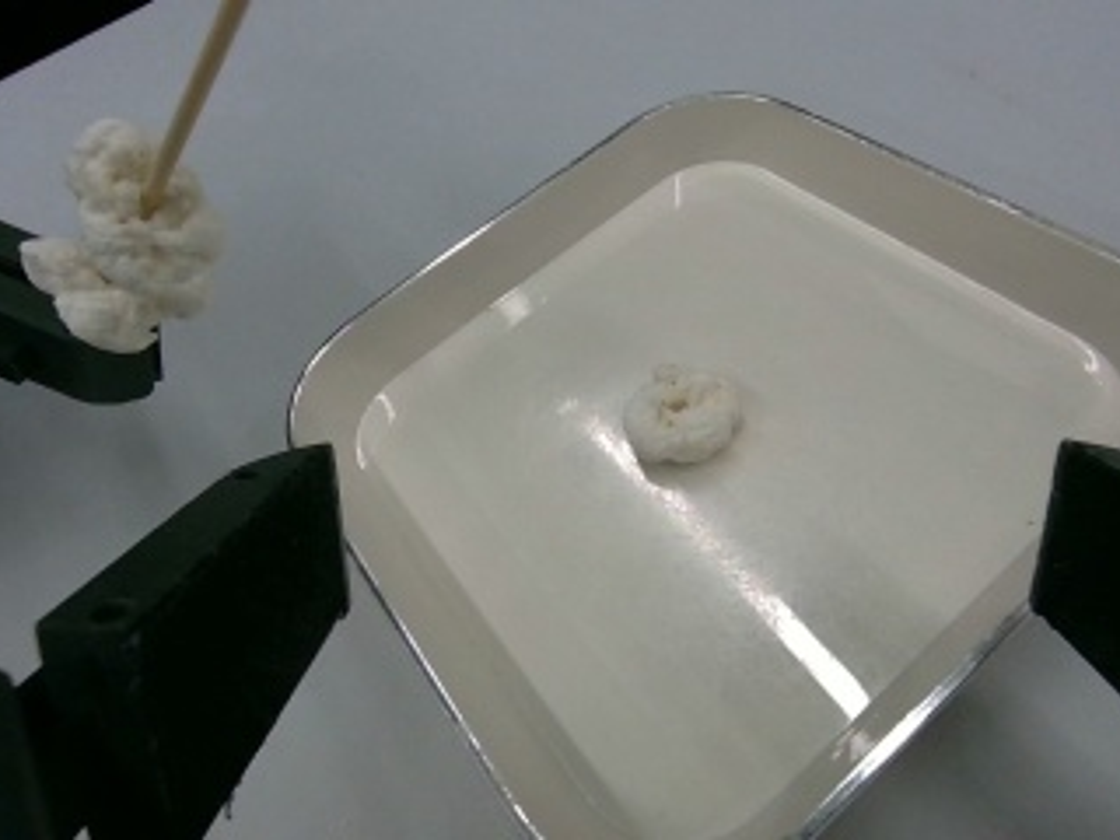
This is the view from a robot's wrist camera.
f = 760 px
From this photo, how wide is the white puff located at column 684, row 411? 0.9 inches
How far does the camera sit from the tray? 5.6 inches
